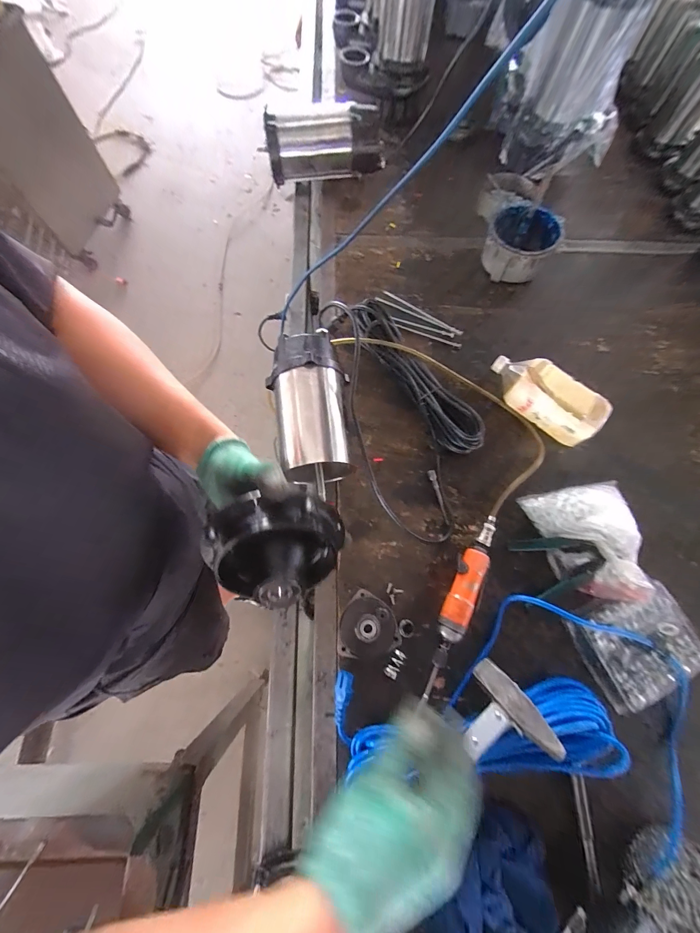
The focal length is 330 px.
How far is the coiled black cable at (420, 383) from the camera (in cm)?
63.1
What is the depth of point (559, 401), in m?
0.580
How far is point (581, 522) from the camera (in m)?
0.515
